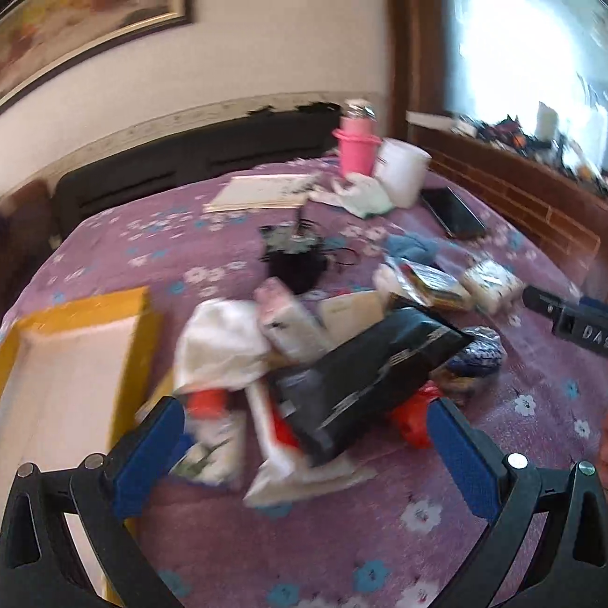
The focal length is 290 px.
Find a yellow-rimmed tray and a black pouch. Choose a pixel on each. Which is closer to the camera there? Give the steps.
Yellow-rimmed tray: pixel (63, 387), depth ≈ 21.0 cm
Black pouch: pixel (331, 400), depth ≈ 14.3 cm
Comparison: 14.3 < 21.0
Closer to the camera: black pouch
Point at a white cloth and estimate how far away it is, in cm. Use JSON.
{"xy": [222, 345], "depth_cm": 18.2}
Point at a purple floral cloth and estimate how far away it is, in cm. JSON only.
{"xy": [386, 541], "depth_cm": 12.8}
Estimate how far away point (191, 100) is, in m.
1.212
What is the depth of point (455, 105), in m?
1.077
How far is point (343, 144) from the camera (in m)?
0.534
